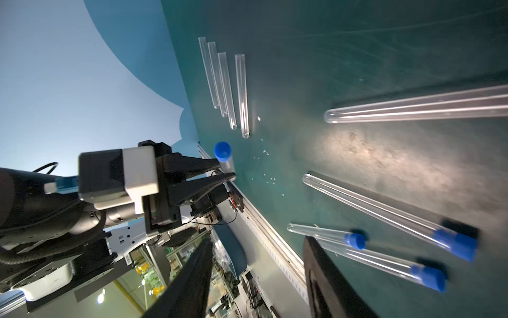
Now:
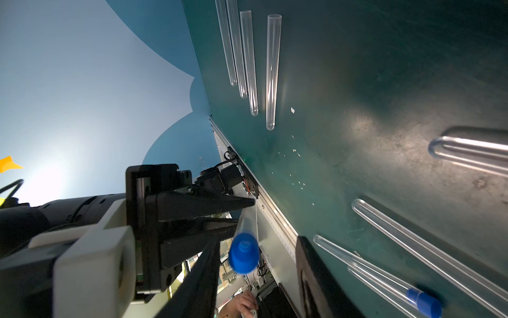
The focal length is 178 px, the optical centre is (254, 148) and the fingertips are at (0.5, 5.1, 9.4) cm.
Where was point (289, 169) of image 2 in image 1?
[263, 169]
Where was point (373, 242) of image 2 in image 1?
[322, 208]
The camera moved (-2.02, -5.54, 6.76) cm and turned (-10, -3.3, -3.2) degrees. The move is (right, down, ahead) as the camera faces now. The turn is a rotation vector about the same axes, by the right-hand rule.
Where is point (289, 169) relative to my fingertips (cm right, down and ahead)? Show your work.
Same point in image 1: (263, 169)
Lens distortion: small
With the camera's turn undone = (263, 169) rotated by (10, 3.3, 3.2) degrees = (273, 139)
Shift in y = 139 - 169 = -30 px
Pixels from centre = 139 - 148 = -9 px
Depth = (focal length * move down - pixels from centre * move ahead) / shift = (178 * (-5.54) - (-9) * 6.76) / (-30) = (-986.12 - (-60.84)) / (-30) = -925.28 / (-30) = 30.8 cm
Right of the camera ≈ 6.0 cm
Down from the camera ≈ 3.3 cm
From the fingertips = (right, down, depth) - fingertips = (6.0, 3.3, 30.8) - (0.5, 5.1, 9.4) = (5.5, -1.8, 21.4) cm
If I closed now, would that point be between the fingertips? no
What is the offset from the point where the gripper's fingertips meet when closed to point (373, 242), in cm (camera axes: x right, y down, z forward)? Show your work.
Same point in image 1: (322, 208)
Lens distortion: small
With the camera's turn undone = (322, 208) rotated by (10, 3.3, 3.2) degrees = (328, 180)
Shift in y = 180 - 242 = -62 px
Pixels from centre = 180 - 148 = 32 px
Depth = (focal length * move down - pixels from centre * move ahead) / shift = (178 * (-5.54) - 32 * 6.76) / (-62) = (-986.12 - 216.32) / (-62) = -1202.44 / (-62) = 19.4 cm
Right of the camera ≈ 13.0 cm
Down from the camera ≈ 9.6 cm
From the fingertips = (right, down, depth) - fingertips = (13.0, 9.6, 19.4) - (0.5, 5.1, 9.4) = (12.5, 4.5, 10.0) cm
If I closed now, would that point be between the fingertips? no
